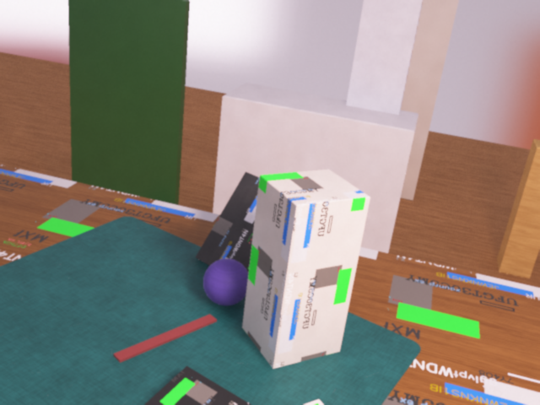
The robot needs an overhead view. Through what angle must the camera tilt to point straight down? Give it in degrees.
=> 66
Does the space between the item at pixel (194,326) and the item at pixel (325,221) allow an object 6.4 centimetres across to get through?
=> No.
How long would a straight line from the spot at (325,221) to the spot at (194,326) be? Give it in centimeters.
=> 24.8
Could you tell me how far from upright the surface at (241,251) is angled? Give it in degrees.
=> 39
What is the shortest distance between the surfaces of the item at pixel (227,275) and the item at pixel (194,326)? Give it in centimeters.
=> 1.9
